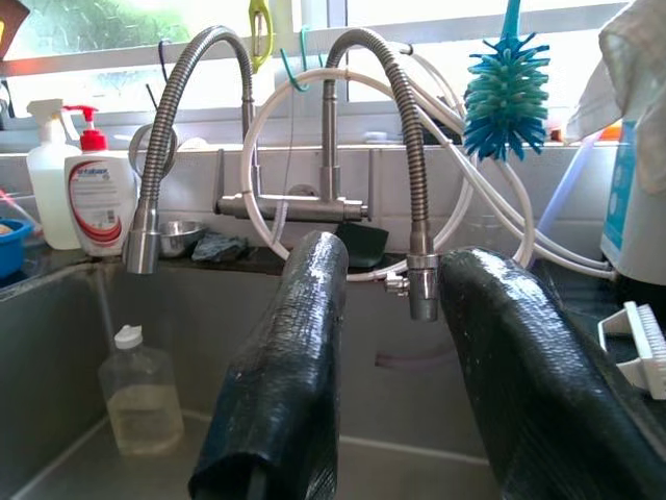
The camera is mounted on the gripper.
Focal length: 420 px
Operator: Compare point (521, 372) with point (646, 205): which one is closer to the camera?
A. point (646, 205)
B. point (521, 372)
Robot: B
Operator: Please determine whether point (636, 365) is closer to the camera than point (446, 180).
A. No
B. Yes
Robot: B
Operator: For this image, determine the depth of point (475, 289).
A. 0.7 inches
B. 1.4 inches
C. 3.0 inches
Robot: C
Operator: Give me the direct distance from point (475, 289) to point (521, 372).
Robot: 0.8 inches
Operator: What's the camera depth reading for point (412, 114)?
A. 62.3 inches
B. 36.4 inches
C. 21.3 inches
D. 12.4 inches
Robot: D
